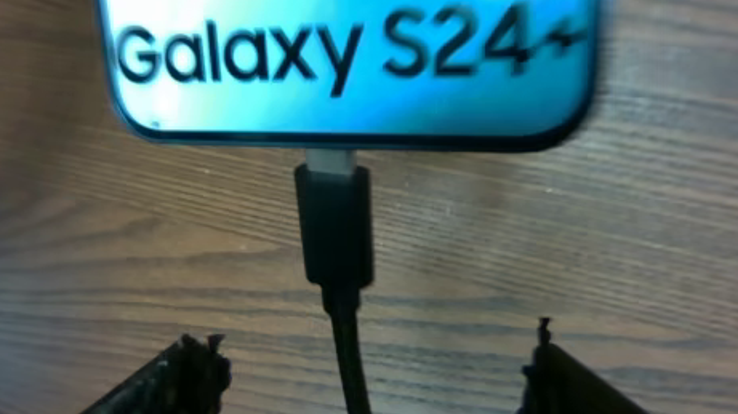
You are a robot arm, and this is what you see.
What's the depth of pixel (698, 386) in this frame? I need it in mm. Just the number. 202
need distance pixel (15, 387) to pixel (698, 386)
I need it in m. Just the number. 0.341
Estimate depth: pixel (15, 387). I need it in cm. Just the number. 29.8
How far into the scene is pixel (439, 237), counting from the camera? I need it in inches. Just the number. 9.0
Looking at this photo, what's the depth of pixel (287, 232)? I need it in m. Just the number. 0.249
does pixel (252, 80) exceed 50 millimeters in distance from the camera yes
